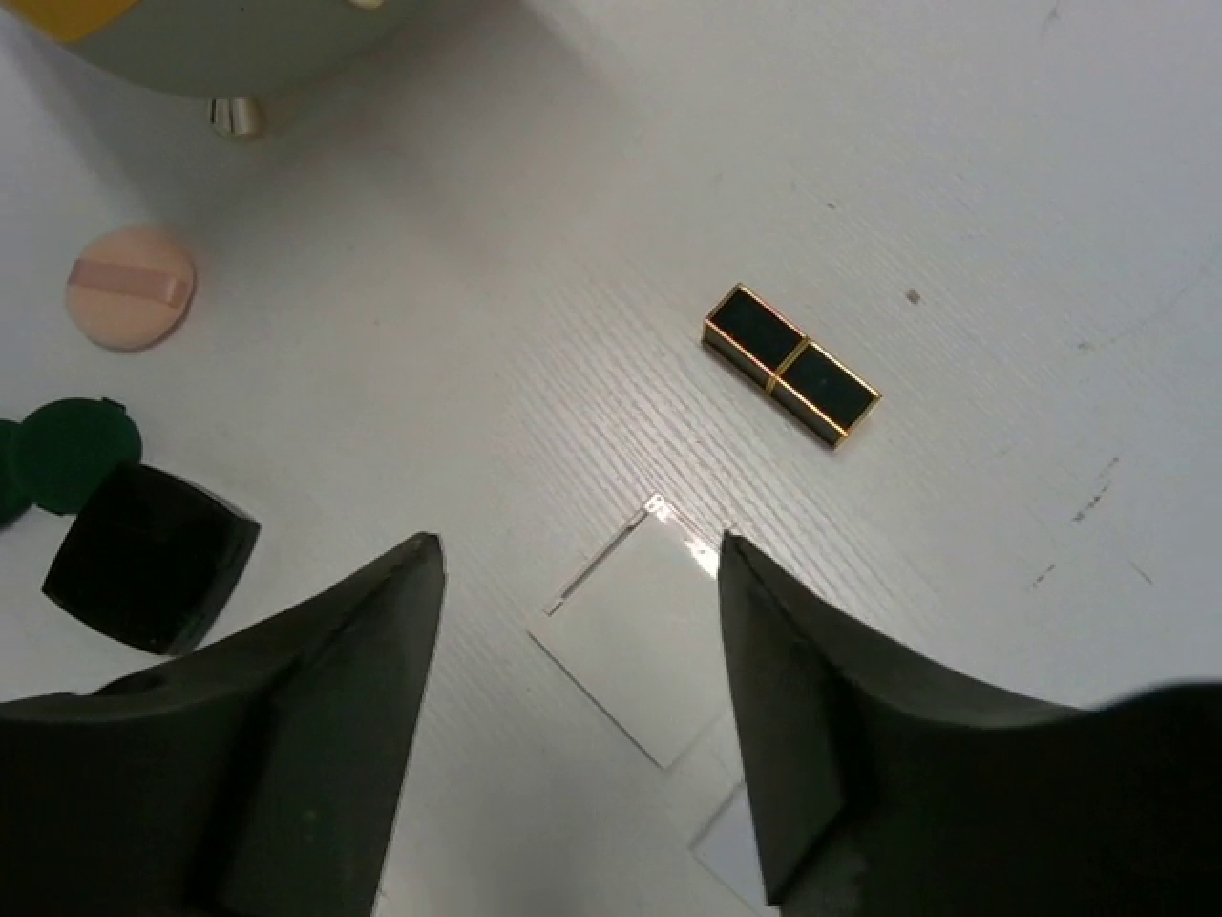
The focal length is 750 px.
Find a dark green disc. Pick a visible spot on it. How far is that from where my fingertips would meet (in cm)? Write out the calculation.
Where the fingertips would meet: at (579, 553), depth ≈ 14.9 cm
Dark green disc: at (73, 440), depth ≈ 32.7 cm
Ahead = object depth - fingertip depth = 32.7 - 14.9 = 17.8 cm
Right of the fingertips ≈ -23.1 cm
Down from the fingertips ≈ -3.0 cm
Distance = sqrt(ahead^2 + right^2 + down^2) = sqrt(17.8^2 + (-23.1)^2 + (-3.0)^2) = 29.3 cm
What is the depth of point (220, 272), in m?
0.349
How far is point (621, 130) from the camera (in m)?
0.352
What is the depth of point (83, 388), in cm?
34.0
